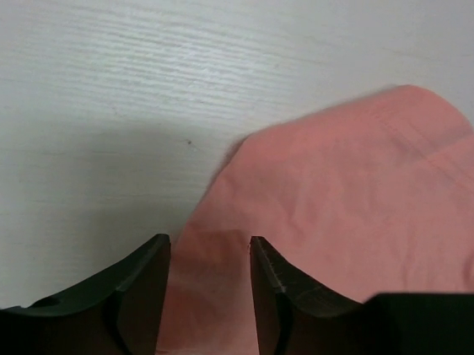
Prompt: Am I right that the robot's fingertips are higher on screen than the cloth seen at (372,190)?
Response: no

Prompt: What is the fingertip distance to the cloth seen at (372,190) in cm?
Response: around 9.3 cm

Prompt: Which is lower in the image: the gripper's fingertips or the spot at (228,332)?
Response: the spot at (228,332)

